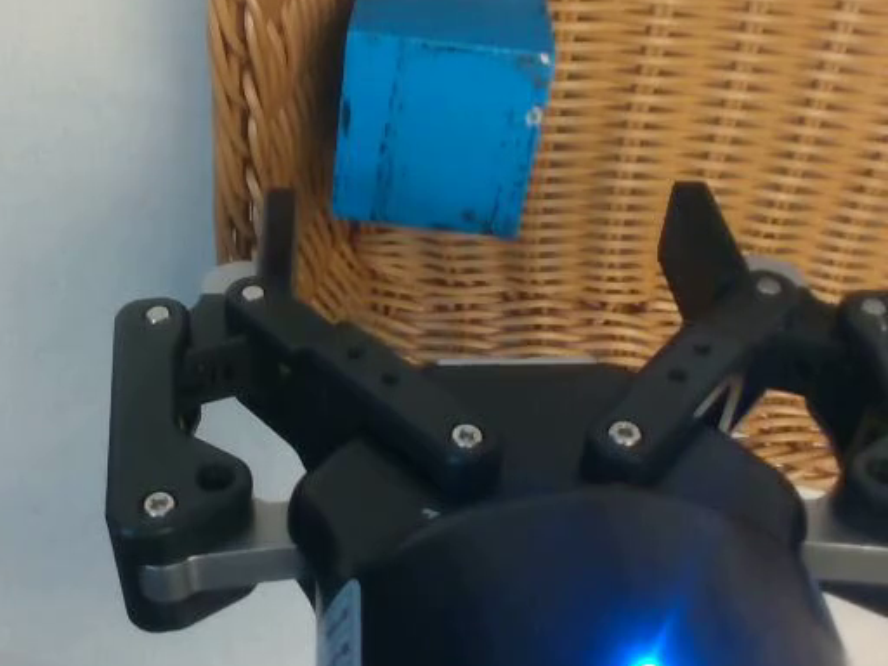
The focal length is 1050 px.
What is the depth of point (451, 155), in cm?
25.9
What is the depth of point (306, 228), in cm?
31.3
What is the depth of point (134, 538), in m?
0.139
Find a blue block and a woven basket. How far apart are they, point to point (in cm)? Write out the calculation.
Blue block: pixel (450, 58), depth ≈ 24.4 cm
Woven basket: pixel (724, 37), depth ≈ 29.5 cm
Gap across the image ≈ 8.3 cm
Depth gap = 29.5 − 24.4 = 5.1 cm
Distance = √(gap across the image² + depth gap²) = √(8.3² + 5.1²) = 9.7 cm
